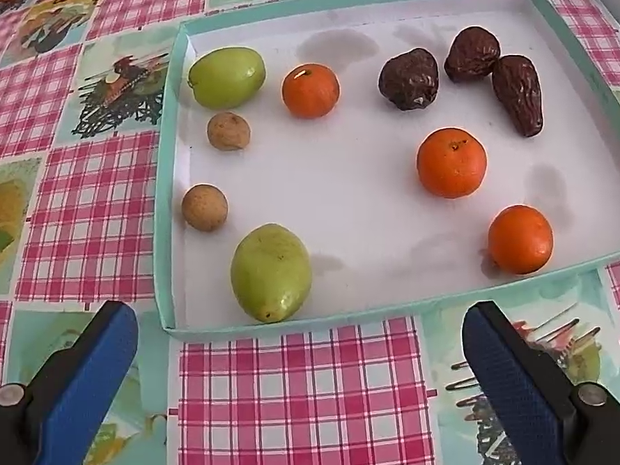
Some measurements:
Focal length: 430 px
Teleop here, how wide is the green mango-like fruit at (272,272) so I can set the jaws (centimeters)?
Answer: Maybe 4.1 cm.
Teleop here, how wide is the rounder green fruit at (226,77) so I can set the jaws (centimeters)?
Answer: Maybe 4.9 cm.
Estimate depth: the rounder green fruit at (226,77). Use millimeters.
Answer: Around 258 mm.
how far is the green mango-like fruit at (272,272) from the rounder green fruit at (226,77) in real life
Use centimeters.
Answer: The distance is about 13.4 cm.
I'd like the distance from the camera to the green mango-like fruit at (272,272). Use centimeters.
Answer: 18.2 cm.
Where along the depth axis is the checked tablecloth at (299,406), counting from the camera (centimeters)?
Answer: Approximately 18.4 cm.
